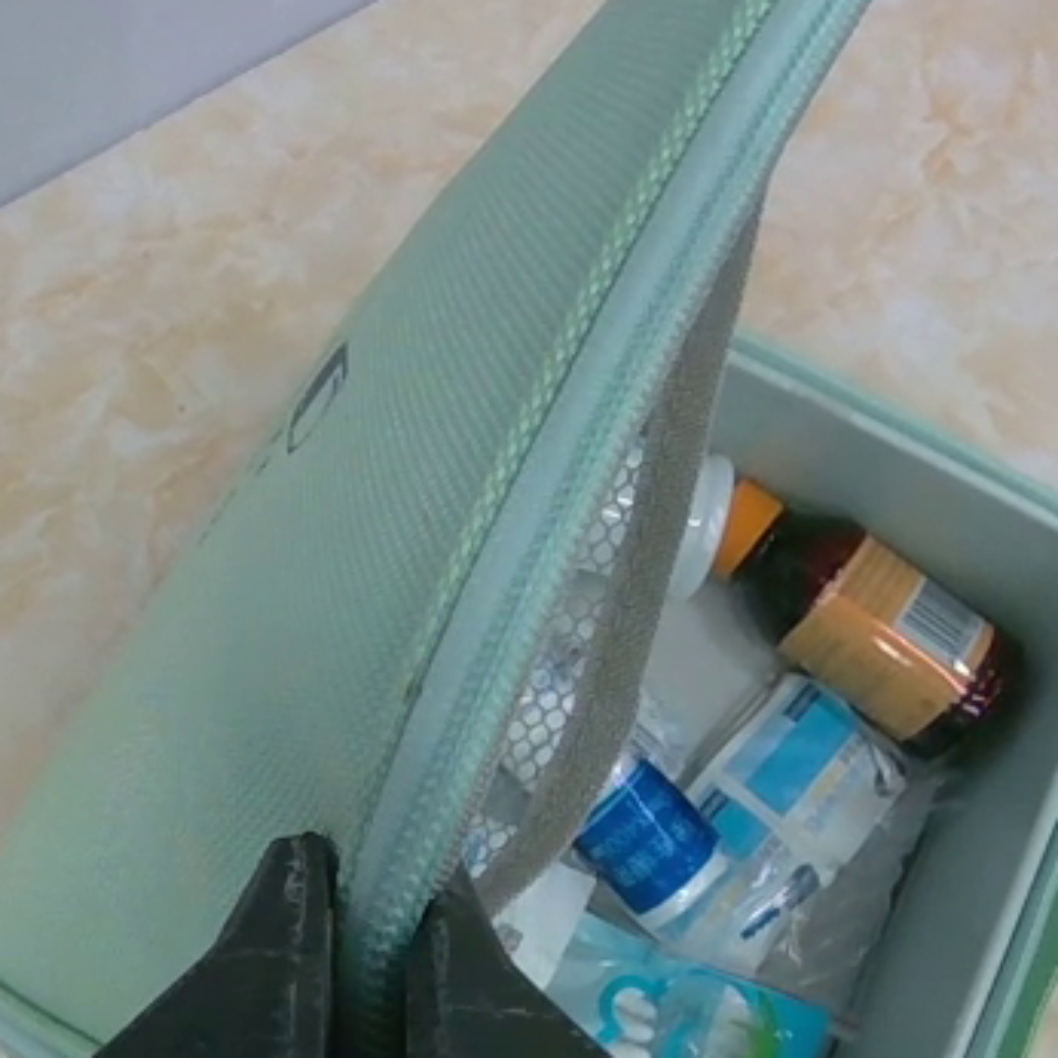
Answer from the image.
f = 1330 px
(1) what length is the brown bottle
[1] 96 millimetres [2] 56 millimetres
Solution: [1] 96 millimetres
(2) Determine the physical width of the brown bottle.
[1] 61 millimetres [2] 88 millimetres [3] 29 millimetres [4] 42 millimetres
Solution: [4] 42 millimetres
